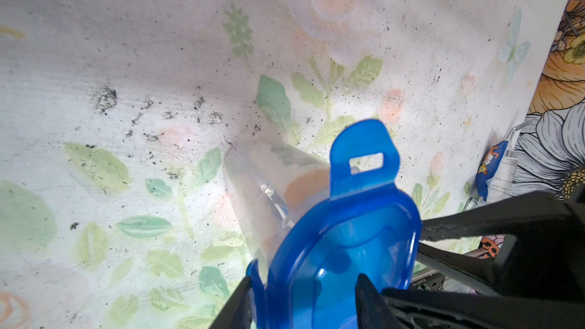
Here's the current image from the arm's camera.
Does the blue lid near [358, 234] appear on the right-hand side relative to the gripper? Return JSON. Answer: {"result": true}
